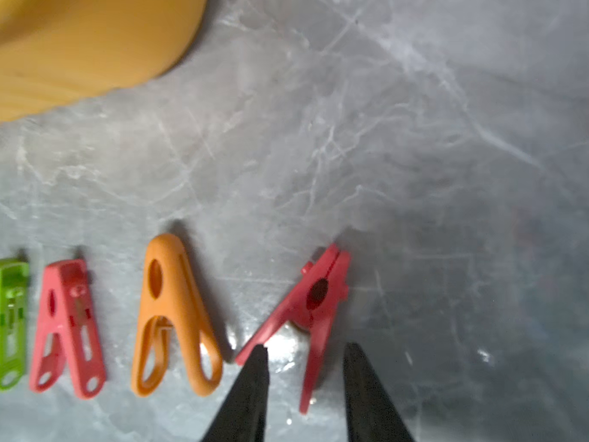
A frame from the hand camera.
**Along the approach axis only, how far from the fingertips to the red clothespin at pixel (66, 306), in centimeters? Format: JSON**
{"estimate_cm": 2.6}

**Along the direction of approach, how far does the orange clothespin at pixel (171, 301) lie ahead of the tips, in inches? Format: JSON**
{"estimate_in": 0.6}

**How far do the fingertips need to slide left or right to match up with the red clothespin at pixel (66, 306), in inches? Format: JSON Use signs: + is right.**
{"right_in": -3.9}

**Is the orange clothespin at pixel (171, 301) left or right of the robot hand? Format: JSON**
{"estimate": "left"}

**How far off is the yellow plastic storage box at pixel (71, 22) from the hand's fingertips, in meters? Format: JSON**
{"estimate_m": 0.110}

